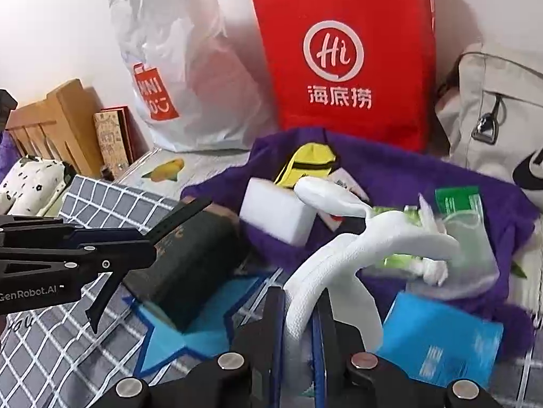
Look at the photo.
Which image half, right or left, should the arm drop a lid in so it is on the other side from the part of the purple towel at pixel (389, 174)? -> Left
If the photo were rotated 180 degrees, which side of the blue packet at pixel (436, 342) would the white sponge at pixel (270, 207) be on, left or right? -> Right
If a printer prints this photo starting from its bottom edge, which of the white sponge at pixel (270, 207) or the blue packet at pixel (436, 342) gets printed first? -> The blue packet
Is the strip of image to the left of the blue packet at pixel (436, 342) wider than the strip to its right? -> Yes
